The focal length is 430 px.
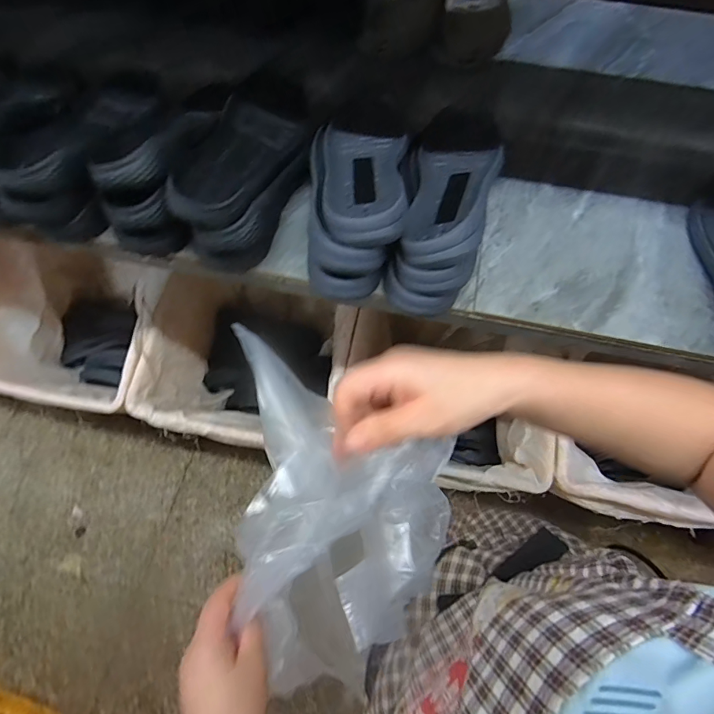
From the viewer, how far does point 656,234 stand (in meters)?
0.590

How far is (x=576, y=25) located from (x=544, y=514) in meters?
1.224

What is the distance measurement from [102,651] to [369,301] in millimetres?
1288

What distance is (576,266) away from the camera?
1.862 feet

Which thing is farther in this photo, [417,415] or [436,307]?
[436,307]

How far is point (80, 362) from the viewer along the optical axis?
1.373 metres

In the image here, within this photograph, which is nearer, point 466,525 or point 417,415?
point 417,415

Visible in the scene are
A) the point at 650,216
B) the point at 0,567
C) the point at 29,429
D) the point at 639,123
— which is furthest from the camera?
the point at 29,429

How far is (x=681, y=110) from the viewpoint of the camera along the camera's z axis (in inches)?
32.40

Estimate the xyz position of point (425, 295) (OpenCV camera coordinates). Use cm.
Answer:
(8.0, -7.2, 50.2)

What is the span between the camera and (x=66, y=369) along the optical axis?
131.2cm

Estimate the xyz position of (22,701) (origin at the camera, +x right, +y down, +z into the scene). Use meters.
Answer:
(-0.838, 0.863, 1.136)

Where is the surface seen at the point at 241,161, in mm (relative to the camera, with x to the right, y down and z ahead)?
(-143, -245, 533)

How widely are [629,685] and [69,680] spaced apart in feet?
4.891

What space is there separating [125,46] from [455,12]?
25.33 inches

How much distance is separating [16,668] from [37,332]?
34.92 inches

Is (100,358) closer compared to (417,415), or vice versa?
(417,415)

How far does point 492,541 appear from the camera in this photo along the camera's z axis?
0.537 metres

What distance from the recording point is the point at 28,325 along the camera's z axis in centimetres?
116.7

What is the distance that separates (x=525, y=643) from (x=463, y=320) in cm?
38.4

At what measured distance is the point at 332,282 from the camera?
0.517 metres

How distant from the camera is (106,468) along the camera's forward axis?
1.401m

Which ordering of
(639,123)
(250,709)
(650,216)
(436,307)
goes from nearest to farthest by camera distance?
(250,709) < (436,307) < (650,216) < (639,123)
